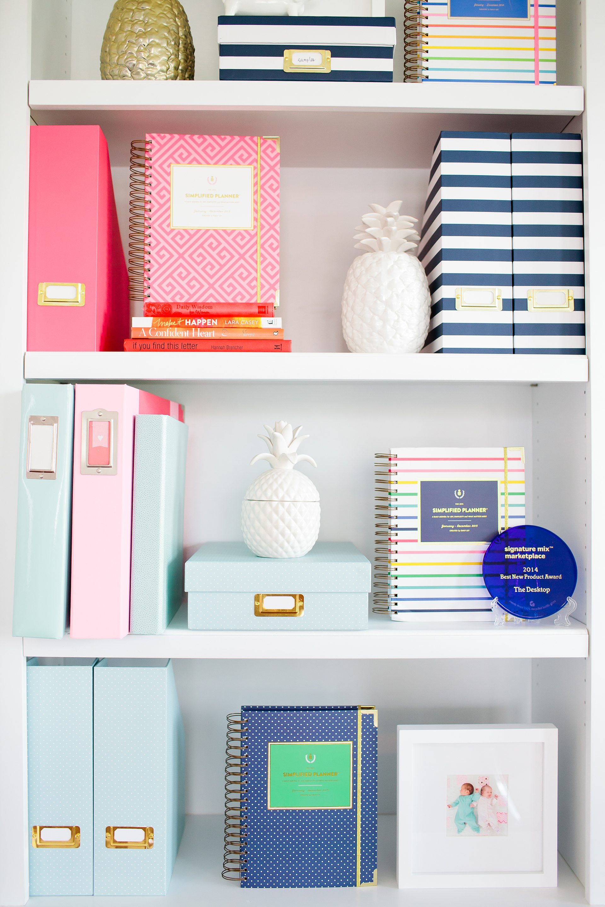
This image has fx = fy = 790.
(1) need width of the pink binder at pixel [104, 504]
Roughly is fine.
Solution: 7cm.
(2) how wide the navy and white striped magazine file at pixel [547, 243] is? Roughly is fine.
Solution: 9cm.
(3) I'm curious how long the navy and white striped magazine file at pixel [547, 243] is. Roughly is fine.
Solution: 29cm.
(4) how long the red book at pixel [208, 346] is? Roughly is fine.
Solution: 22cm.
